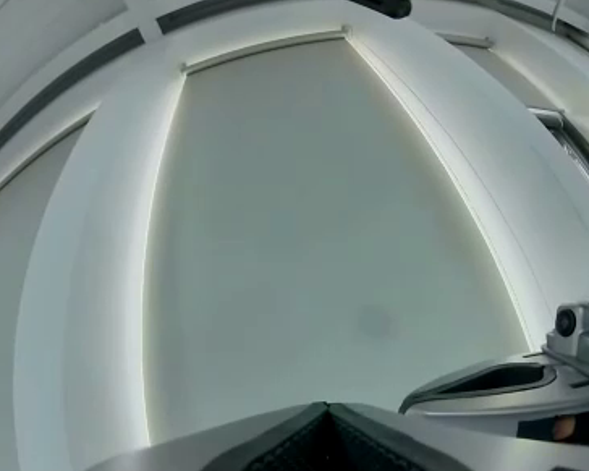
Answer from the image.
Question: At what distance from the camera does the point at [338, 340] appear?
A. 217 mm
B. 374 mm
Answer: B.

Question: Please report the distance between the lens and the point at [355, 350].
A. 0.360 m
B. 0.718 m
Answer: A.

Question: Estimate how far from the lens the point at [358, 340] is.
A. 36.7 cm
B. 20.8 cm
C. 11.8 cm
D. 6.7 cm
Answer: A.

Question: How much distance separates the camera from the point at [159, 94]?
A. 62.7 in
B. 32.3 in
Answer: B.

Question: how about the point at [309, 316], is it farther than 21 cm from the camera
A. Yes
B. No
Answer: A.

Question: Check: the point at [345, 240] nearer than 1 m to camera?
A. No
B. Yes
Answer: B.

